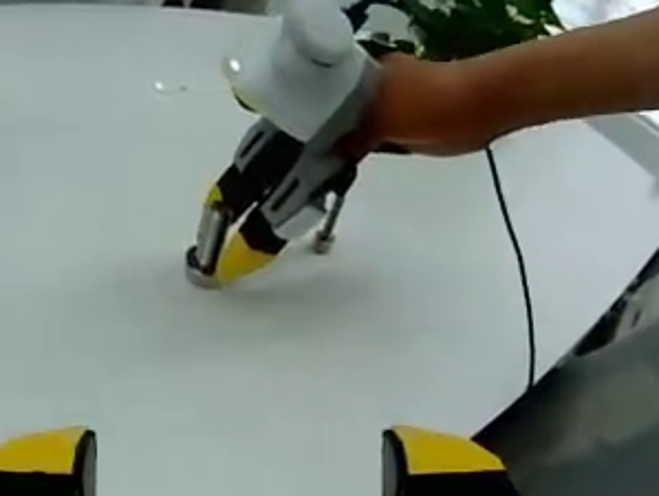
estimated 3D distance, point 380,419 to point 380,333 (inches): 3.3
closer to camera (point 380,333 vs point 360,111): point 360,111
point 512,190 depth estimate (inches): 30.3
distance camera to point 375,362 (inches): 14.0
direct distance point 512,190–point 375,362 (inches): 21.0
